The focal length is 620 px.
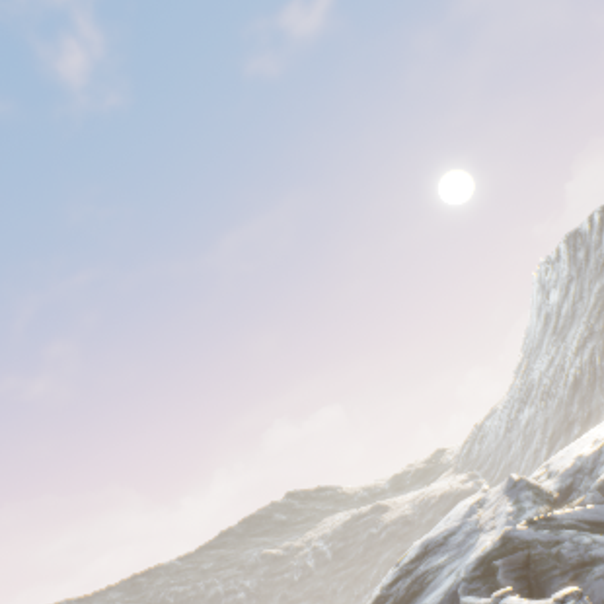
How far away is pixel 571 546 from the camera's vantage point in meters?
24.3

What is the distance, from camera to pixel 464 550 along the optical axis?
102 feet

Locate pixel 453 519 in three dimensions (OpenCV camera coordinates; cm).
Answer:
(829, 1253, 3528)

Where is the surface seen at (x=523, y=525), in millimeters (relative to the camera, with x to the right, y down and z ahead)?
(9058, 9537, 26421)

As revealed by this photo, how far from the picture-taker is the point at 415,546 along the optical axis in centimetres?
3572

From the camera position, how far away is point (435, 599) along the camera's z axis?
93.5 ft

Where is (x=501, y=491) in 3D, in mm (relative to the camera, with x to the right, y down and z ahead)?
(10399, 10389, 33692)

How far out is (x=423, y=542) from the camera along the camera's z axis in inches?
1349

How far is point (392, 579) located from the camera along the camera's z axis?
34406mm

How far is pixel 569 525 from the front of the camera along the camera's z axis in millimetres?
25679

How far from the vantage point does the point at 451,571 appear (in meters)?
30.3

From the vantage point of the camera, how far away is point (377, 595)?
34643mm
